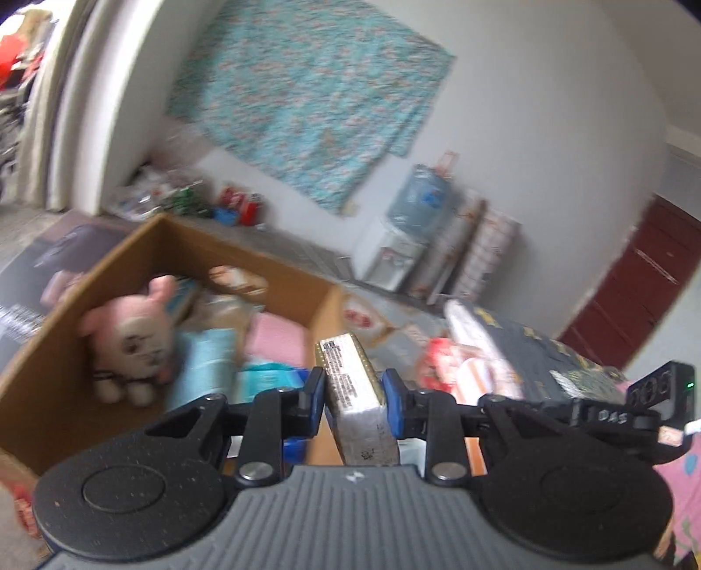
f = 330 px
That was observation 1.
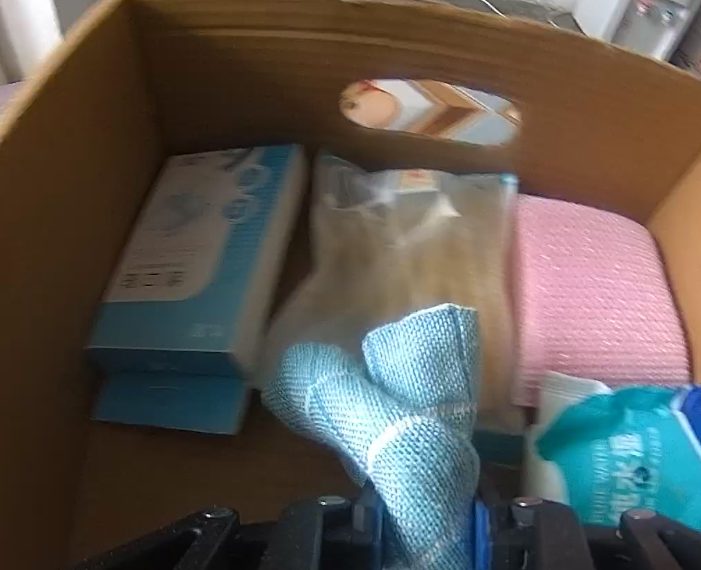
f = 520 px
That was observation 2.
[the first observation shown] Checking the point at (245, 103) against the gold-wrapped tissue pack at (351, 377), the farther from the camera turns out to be the point at (245, 103).
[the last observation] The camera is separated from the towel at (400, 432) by 0.4 feet.
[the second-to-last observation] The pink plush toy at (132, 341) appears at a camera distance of 0.9 feet.
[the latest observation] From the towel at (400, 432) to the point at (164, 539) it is 0.2 feet.
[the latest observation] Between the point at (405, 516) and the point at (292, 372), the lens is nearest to the point at (405, 516).
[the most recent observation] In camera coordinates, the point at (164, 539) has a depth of 0.3 feet.
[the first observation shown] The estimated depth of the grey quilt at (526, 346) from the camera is 2.8 feet.
